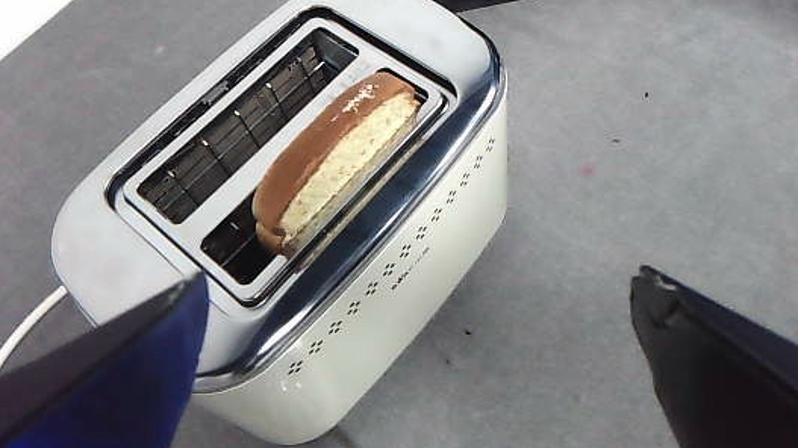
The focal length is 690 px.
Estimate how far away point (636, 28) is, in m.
0.611
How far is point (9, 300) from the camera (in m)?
0.544
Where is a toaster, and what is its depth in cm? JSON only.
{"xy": [305, 330], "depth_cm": 32.6}
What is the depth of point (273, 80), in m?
0.407
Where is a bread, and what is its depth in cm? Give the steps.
Position in the image: (361, 126)
Edge pixels: (258, 238), (401, 80)
Apparent span = sqrt((401 - 258)**2 + (238 - 80)**2) = 213 px
Actual span ~ 10.1 cm
Distance = focal length * actual span / apparent span = 690 * 10.1 / 213 = 32.7 cm
